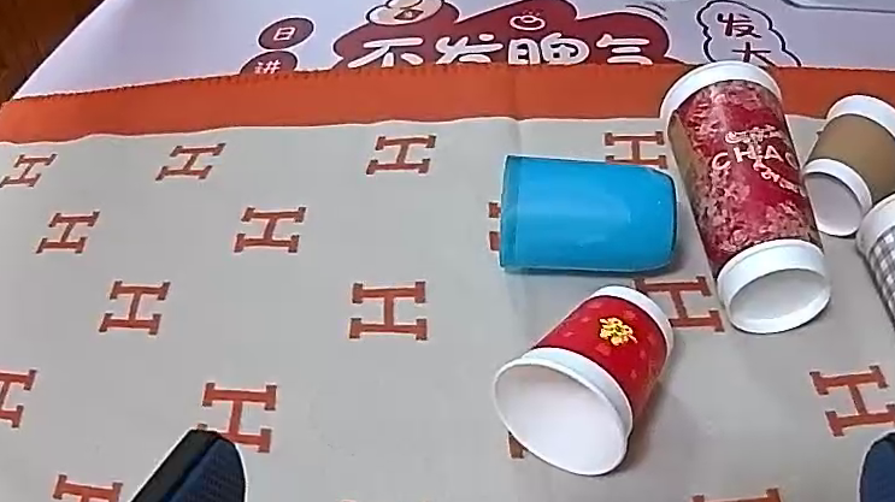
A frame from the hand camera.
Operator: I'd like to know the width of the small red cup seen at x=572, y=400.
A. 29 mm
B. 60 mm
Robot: B.
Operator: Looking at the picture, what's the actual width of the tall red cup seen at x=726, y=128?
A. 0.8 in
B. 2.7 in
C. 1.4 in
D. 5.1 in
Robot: B.
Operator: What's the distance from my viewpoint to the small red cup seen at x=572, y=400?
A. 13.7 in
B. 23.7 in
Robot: A.
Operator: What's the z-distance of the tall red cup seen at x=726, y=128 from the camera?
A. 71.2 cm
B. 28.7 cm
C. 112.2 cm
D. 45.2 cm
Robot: D.
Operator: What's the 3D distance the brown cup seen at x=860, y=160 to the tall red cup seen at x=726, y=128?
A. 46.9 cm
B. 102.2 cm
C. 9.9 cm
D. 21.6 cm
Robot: C.
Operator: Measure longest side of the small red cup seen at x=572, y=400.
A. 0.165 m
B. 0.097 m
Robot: B.
